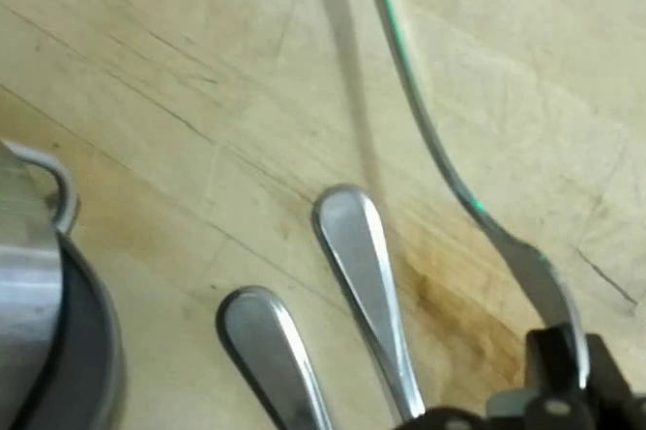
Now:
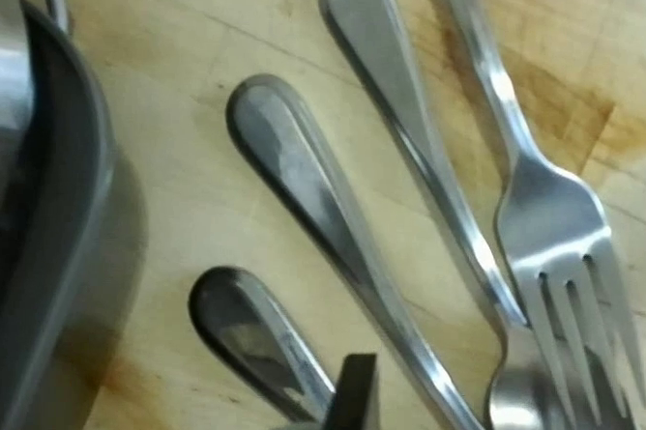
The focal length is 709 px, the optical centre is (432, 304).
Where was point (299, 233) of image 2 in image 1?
[270, 427]
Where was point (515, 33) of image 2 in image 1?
[481, 288]
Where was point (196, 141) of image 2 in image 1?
[184, 332]
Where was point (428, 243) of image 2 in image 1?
out of view
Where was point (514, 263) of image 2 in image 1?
out of view
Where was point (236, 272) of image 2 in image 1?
out of view
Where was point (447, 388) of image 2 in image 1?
out of view
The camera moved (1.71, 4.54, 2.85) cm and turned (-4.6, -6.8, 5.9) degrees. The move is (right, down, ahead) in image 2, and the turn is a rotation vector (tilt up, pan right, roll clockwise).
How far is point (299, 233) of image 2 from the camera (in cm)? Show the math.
Match in image 1: (270, 427)
Lens distortion: small
Corrected for the turn = (270, 427) rotated by (4.6, 6.8, -5.9) degrees = (368, 379)
Parallax in y = 379 − 233 = 146 px
Pixels from centre = 379 − 304 = 75 px
Depth = (focal length × move down − pixels from centre × move ahead) ÷ parallax = (709 × 4.54 − 75 × 2.85) ÷ 146 = (3218.86 − 213.75) ÷ 146 = 3005.11 ÷ 146 = 20.6 cm
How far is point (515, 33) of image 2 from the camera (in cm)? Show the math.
Match in image 1: (481, 288)
Lens distortion: small
Corrected for the turn = (481, 288) rotated by (4.6, 6.8, -5.9) degrees = (562, 221)
Parallax in y = 221 − 33 = 188 px
Pixels from centre = 221 − 304 = -83 px
Depth = (focal length × move down − pixels from centre × move ahead) ÷ parallax = (709 × 4.54 − (-83) × 2.85) ÷ 188 = (3218.86 − (-236.55)) ÷ 188 = 3455.41 ÷ 188 = 18.4 cm
